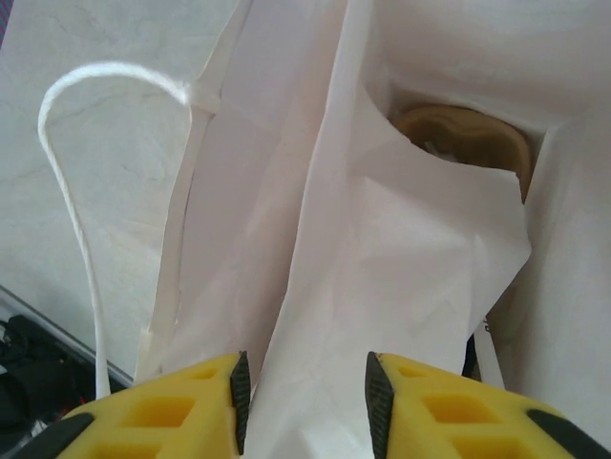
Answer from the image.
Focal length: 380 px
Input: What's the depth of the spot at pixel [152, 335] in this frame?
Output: 3.9 inches.
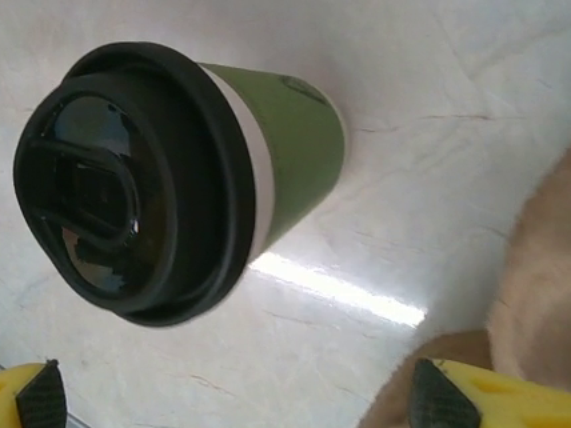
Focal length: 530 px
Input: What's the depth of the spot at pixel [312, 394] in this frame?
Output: 11.2 inches.
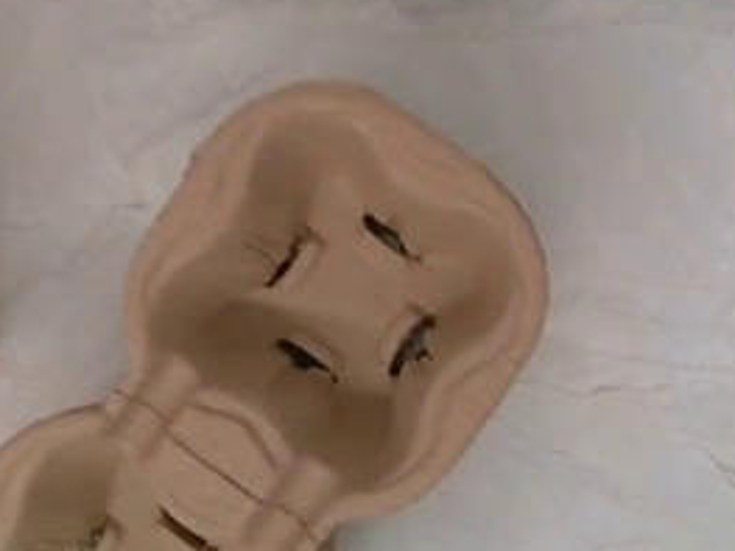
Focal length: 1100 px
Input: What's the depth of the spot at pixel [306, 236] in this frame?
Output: 13.3 inches.
